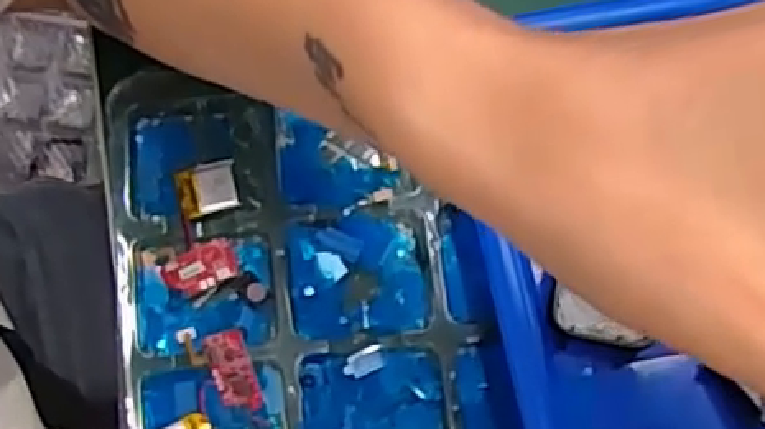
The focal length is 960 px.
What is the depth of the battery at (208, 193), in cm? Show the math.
Edge pixels: (177, 196), (237, 184)
Physical span ≈ 2.2 cm
Span in the image = √((237 − 177)² + (196 − 184)²) = 61 px
Distance from the camera = focal length × physical span / span in the image = 960 × 2.2 / 61 = 34.6 cm
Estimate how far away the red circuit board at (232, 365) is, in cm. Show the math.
Edge pixels: (223, 331), (253, 411)
Physical span ≈ 3.0 cm
Span in the image = √((253 − 223)² + (411 − 331)²) = 85 px
Distance from the camera = focal length × physical span / span in the image = 960 × 3.0 / 85 = 33.9 cm
